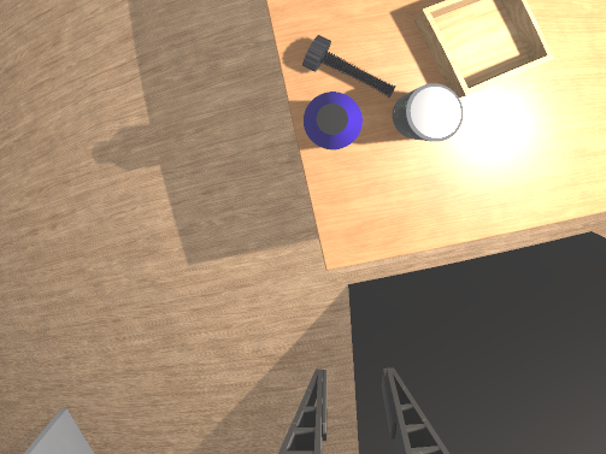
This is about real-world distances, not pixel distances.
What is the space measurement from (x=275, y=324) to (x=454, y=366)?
777 mm

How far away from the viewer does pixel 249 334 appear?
1426 mm

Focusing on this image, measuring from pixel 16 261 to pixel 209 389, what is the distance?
1029 millimetres

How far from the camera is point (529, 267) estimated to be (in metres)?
1.095

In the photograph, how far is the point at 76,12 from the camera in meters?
1.190

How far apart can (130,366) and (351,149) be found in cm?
144.0

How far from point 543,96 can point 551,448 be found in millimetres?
543

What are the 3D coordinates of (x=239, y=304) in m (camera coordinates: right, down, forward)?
(-0.230, 0.274, 1.400)

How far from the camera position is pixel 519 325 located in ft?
2.693

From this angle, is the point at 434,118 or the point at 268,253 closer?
the point at 434,118

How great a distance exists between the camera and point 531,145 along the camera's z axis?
0.518 meters

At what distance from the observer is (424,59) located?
0.506m

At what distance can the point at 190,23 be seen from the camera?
1.181 m

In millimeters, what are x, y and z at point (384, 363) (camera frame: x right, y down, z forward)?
(181, 304, 841)

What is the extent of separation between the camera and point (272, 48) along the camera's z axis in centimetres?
118.4

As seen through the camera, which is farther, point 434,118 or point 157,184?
point 157,184

